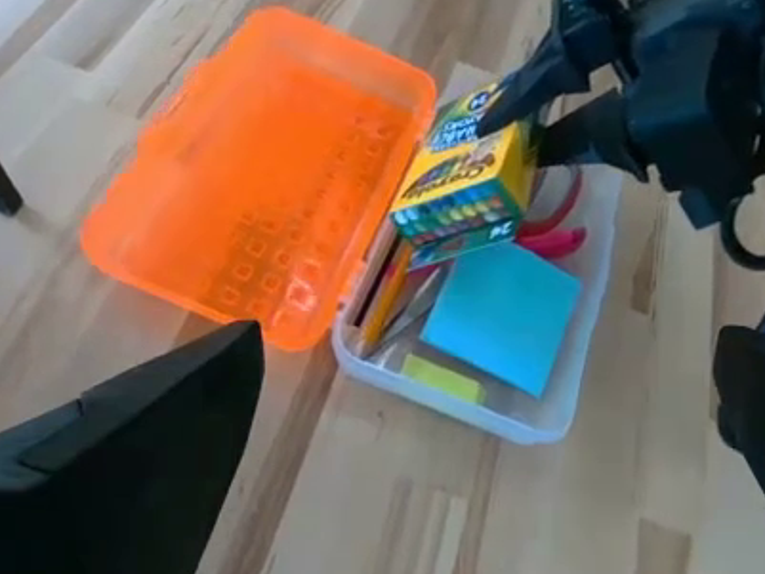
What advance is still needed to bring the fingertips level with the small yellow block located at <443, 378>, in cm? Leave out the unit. 20.4
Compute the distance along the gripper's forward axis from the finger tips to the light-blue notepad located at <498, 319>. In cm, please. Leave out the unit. 22.3
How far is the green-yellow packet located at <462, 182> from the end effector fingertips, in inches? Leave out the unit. 8.0
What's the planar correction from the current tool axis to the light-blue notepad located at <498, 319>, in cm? 1.9 right; 10.4 down
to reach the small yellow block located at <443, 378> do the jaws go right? no
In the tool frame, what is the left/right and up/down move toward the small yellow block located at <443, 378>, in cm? 1.3 left; 13.1 down
